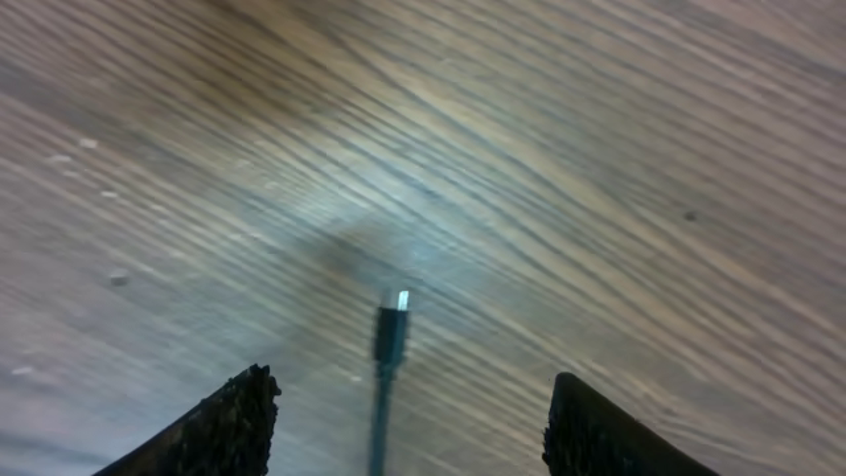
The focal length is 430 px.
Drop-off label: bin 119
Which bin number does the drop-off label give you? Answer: The label gives bin 119.
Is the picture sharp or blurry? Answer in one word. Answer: Blurry
to reach the point at column 385, row 351 do the jaws go right? Answer: No
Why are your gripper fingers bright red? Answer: They aren't red; they're black.
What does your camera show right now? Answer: A thin dark cable-like object with a shiny metallic tip lies on a brown wood-grain surface, with two black gripper fingers at the bottom of the view.
Still short of the point at column 385, row 351 after the jaws advance 10 centimetres straight ahead? Answer: No
